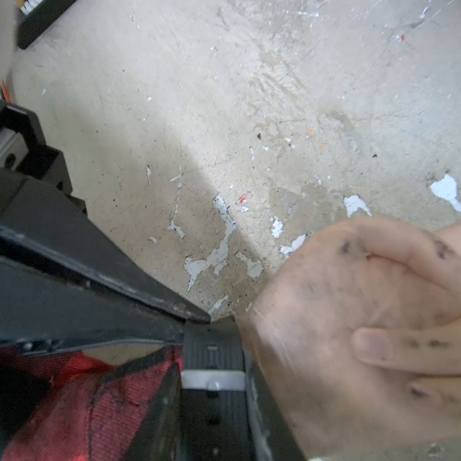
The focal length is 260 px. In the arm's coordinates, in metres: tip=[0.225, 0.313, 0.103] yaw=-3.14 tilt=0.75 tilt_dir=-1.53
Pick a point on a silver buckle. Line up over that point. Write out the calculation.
Silver buckle: pixel (213, 378)
Where the gripper would land: (211, 377)
Offset right in the picture ~ 0.001 m
Offset up in the picture ~ 0.002 m
Picture right, in the arm's axes = (cos(yaw), sin(yaw)) = (cos(-3.14), sin(-3.14)) = (-1.000, -0.002)
Picture up, in the arm's axes = (-sin(yaw), cos(yaw)) = (0.002, -1.000)
Move = offset right * picture right + offset up * picture up = 0.001 * (-1.000, -0.002) + 0.002 * (0.002, -1.000) = (-0.001, -0.002) m
New position = tip + move = (0.225, 0.313) + (-0.001, -0.002) = (0.224, 0.311) m
Length of the move = sqrt((-0.001)**2 + (-0.002)**2) = 0.002 m
Lined up before moving (within 0.02 m)? 0.002 < 0.02, so yes
